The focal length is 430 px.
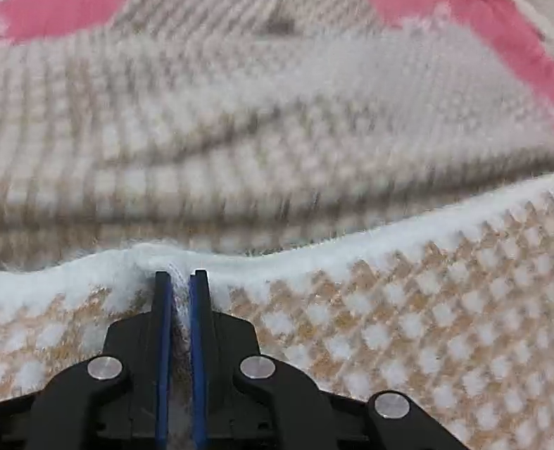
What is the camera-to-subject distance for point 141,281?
0.119m

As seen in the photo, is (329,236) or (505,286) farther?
(329,236)

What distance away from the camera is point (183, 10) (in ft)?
1.040

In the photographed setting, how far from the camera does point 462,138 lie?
9.75 inches

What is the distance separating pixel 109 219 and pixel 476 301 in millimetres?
148

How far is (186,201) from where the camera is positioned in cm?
18.1

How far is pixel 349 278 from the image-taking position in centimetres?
13.4

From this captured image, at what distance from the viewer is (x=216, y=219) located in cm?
18.5

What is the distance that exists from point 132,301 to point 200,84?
167mm

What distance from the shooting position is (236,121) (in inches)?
8.44

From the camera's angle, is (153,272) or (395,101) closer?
(153,272)

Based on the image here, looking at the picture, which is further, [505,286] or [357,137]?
[357,137]

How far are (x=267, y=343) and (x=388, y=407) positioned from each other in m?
0.050

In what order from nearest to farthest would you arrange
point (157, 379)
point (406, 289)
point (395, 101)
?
point (157, 379) < point (406, 289) < point (395, 101)

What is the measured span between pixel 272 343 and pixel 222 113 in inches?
5.30

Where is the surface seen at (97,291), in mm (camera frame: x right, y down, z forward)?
(-50, 20, 114)

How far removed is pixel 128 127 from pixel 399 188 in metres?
0.140

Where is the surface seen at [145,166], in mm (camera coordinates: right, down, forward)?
(-61, -27, 194)

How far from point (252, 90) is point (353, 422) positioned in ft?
0.646

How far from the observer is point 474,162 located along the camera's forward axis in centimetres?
23.0

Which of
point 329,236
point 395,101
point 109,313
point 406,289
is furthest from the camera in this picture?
point 395,101

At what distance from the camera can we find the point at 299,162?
207mm

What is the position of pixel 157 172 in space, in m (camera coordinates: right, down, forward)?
(-0.055, -0.024, 0.192)
